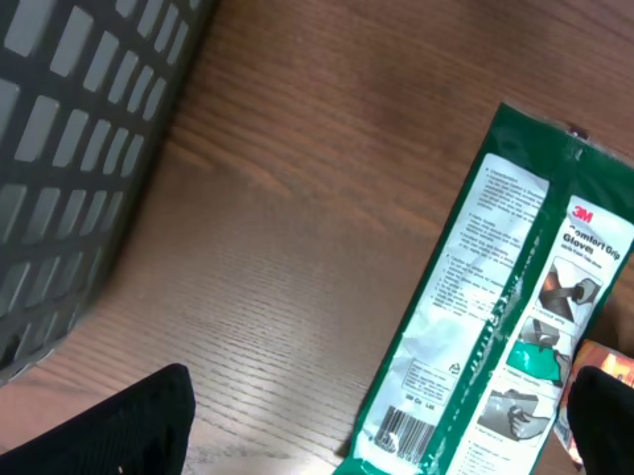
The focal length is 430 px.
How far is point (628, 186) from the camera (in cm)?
32.1
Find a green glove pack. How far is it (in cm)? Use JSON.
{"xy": [555, 203], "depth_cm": 31.2}
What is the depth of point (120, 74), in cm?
20.4
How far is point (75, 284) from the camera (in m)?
0.245
